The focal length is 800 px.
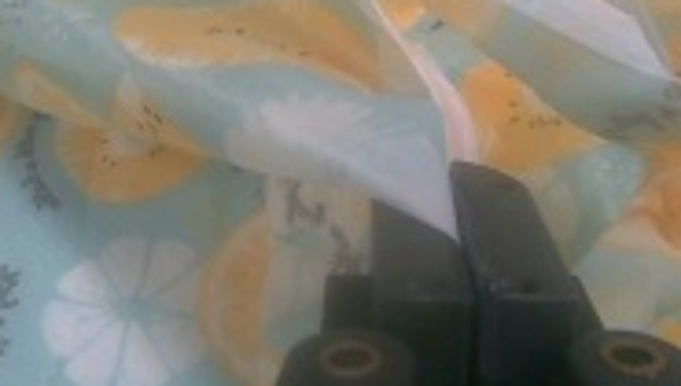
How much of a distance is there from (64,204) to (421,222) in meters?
0.112

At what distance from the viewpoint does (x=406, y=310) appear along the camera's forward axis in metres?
0.080

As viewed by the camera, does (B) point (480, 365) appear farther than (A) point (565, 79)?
No

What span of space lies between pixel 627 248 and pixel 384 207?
54mm

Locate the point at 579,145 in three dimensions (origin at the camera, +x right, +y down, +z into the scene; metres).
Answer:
(0.044, -0.009, 0.146)

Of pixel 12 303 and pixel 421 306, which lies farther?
pixel 12 303

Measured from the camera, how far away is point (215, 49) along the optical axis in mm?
144

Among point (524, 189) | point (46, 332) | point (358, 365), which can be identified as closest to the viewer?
point (358, 365)

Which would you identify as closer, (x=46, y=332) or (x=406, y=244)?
(x=406, y=244)

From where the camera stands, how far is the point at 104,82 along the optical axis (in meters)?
0.151

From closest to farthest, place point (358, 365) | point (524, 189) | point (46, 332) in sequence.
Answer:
point (358, 365)
point (524, 189)
point (46, 332)

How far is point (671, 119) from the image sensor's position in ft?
0.442

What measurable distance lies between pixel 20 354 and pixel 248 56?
81mm

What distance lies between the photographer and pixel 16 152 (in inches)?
7.42

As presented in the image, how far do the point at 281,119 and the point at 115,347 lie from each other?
0.073 meters

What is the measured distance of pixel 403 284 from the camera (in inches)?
3.25

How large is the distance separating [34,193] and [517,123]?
109mm

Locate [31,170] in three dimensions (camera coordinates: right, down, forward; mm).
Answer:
(-71, -5, 186)

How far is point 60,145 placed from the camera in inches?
7.34

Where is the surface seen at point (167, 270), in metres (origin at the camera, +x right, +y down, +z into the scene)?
(-0.037, 0.017, 0.175)

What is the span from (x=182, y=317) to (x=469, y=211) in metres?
0.094

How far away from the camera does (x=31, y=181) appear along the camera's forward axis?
0.185m

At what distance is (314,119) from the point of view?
122 mm
